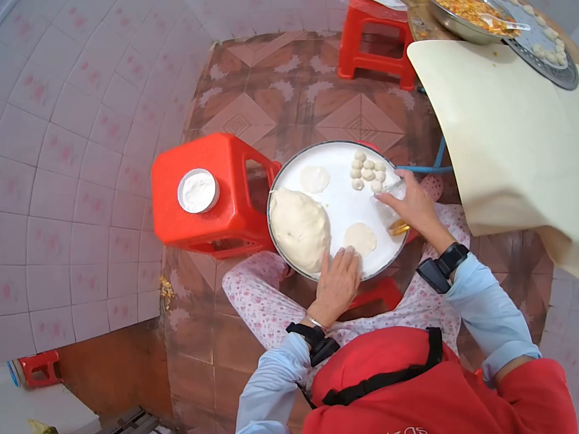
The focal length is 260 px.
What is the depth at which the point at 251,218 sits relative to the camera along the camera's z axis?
73.0cm

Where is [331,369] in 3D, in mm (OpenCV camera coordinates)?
(76, 284, 411)

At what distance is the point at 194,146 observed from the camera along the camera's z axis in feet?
2.264

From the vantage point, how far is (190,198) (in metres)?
0.613

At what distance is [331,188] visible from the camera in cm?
59.6

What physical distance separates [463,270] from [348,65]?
3.685 feet

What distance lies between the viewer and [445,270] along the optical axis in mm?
368

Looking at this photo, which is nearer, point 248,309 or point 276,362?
point 276,362

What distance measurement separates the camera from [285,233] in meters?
0.559

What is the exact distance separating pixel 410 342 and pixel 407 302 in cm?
14.0

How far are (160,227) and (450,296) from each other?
744 millimetres

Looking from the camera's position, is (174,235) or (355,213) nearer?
(355,213)

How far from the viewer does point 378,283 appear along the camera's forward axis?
3.202 ft

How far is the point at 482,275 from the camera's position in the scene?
31.5 cm

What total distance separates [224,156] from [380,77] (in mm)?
967

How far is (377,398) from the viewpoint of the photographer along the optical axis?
26.4 centimetres

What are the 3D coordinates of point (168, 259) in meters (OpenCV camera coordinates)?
(-0.613, 0.205, 1.175)

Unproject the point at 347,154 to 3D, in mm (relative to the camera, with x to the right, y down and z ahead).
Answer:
(138, -152, 592)

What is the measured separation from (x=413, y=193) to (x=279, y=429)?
1.437 ft

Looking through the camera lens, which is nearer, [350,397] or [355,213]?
[350,397]

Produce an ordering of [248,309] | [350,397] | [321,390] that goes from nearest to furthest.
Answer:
[350,397], [321,390], [248,309]

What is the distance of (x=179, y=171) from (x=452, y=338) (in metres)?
0.827

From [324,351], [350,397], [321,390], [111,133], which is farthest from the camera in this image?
[111,133]
